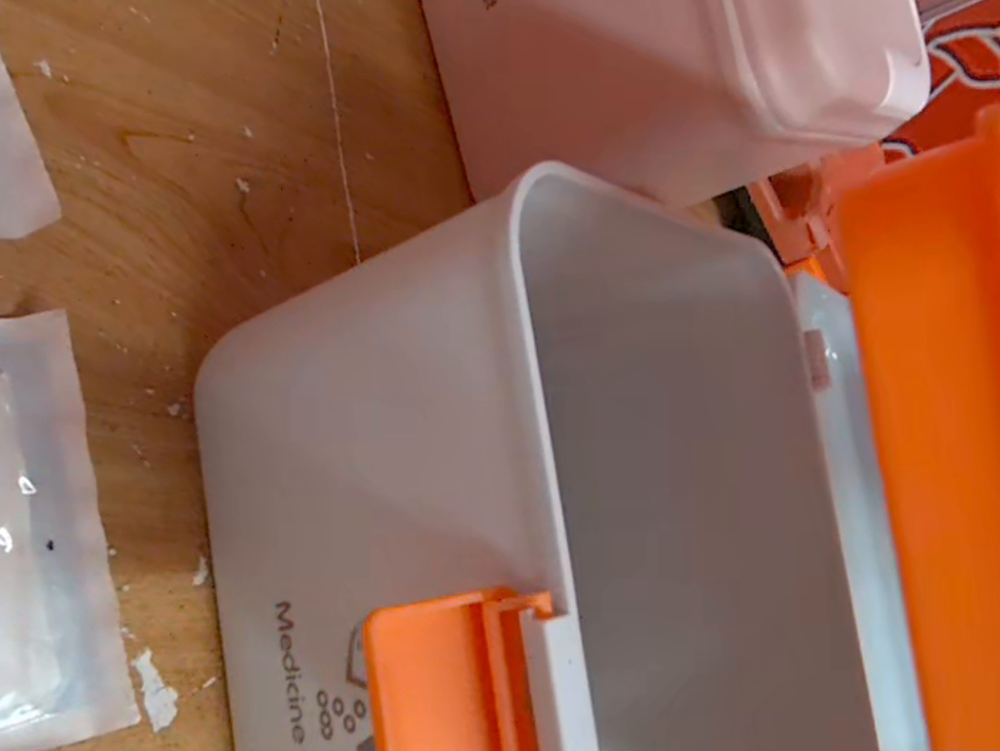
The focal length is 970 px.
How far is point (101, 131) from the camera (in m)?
0.271
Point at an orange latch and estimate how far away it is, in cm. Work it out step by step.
Pixel: (446, 651)
Edges: (374, 741), (538, 717)
Size in the image = √((538 - 374)² + (741 - 717)²) = 166 px
Actual size ≈ 3.2 cm
Depth = focal length · actual size / size in the image = 970 · 3.2 / 166 = 18.7 cm
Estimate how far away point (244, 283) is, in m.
0.301
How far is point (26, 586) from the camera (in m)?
0.226
